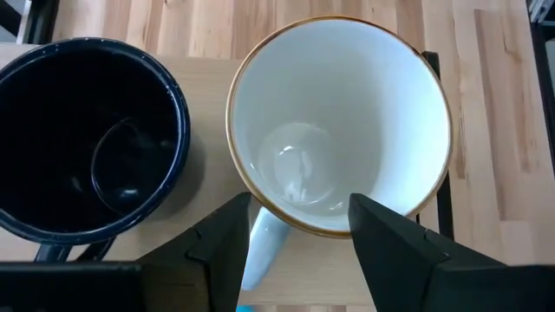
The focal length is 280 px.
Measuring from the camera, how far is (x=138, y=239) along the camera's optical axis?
0.692ft

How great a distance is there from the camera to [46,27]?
0.38 meters

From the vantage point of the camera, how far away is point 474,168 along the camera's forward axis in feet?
1.31

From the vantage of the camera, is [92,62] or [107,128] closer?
[92,62]

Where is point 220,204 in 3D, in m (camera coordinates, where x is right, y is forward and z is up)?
(-0.046, 0.220, -0.036)

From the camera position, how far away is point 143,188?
8.42 inches

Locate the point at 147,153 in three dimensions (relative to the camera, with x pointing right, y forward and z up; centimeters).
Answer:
(-10.3, 21.9, 0.4)

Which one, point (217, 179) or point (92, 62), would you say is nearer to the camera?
point (92, 62)

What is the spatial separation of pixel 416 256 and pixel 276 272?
0.557 ft

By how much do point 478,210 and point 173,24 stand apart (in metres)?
0.50

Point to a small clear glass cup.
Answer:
(295,166)

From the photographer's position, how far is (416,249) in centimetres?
6.3

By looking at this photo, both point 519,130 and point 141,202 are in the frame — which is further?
point 519,130

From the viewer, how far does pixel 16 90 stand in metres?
0.14

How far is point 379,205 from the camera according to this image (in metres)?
0.09

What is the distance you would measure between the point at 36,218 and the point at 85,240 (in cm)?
3.3

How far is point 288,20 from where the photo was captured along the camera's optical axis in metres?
0.41

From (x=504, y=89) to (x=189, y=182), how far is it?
0.48 metres
